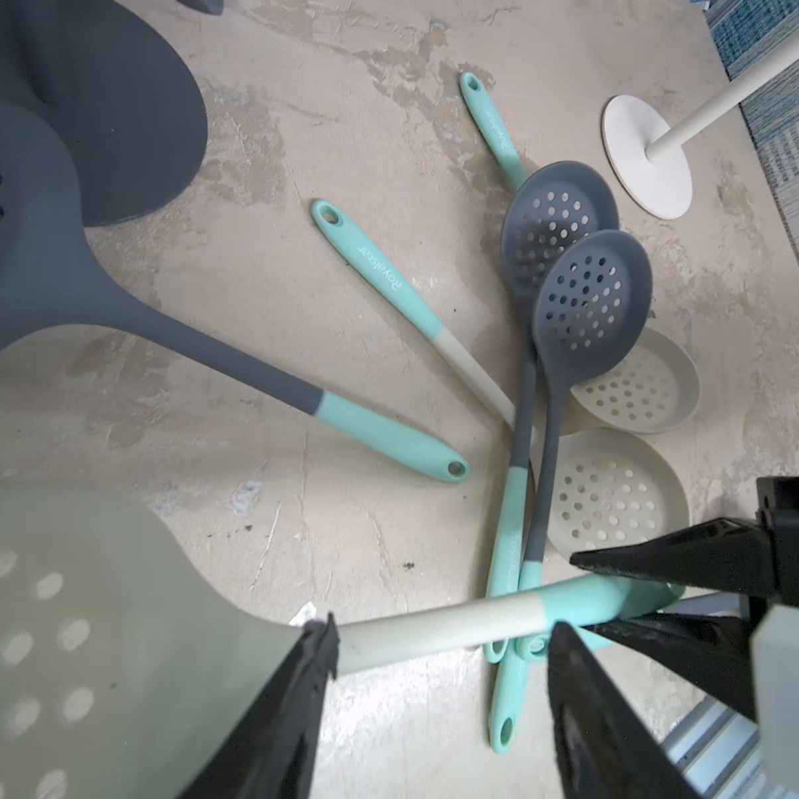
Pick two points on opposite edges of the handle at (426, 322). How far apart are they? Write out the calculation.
True span ~ 18.6 cm
Endpoints: (314, 202), (514, 416)
Span in pixels = sqrt((514 - 314)**2 + (416 - 202)**2) = 293 px
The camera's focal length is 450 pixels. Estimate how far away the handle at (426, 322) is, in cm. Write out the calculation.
Distance = focal length * true span / span in pixels = 450 * 18.6 / 293 = 28.6 cm
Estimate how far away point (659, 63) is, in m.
0.564
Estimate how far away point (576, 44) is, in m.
0.486
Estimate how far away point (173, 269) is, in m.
0.241
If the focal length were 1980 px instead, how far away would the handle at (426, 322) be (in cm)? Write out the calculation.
Distance = focal length * true span / span in pixels = 1980 * 18.6 / 293 = 125.7 cm
